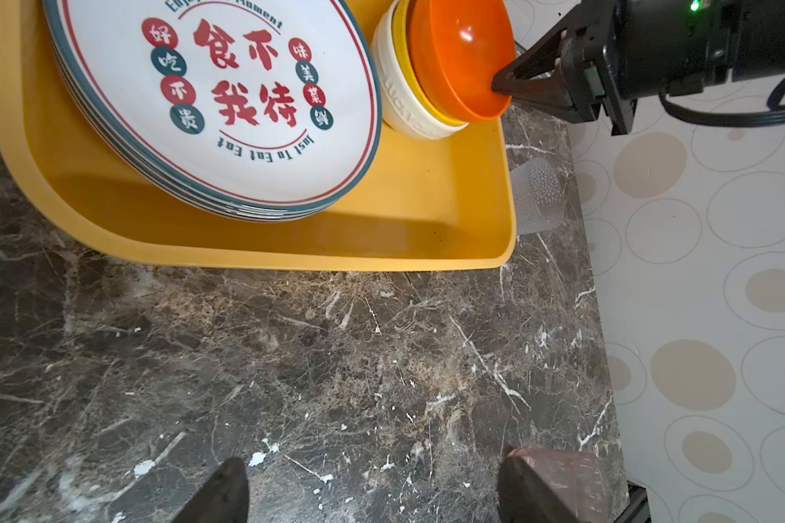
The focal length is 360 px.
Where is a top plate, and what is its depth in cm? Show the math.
Position in the image: (215, 54)
Edge pixels: (77, 83), (374, 83)
Apparent size = 374 - 77 = 297 px
Physical size ≈ 19.1 cm
Depth = focal length × physical size / apparent size = 360 × 19.1 / 297 = 23.2 cm
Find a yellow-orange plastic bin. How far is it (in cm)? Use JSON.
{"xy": [428, 214], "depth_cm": 37.3}
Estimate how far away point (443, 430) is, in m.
0.341
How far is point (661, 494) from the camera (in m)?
0.602
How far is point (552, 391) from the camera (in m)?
0.477
